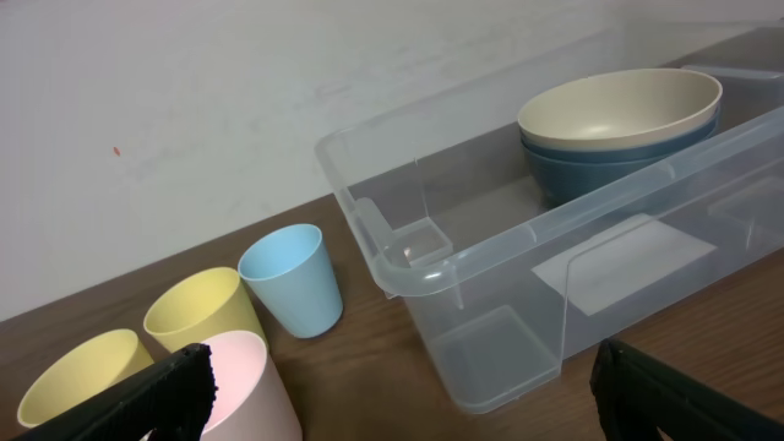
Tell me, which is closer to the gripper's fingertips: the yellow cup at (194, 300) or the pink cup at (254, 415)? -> The pink cup
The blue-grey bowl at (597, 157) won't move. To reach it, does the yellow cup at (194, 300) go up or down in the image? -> Up
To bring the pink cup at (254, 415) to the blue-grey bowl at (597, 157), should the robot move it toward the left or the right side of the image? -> Right
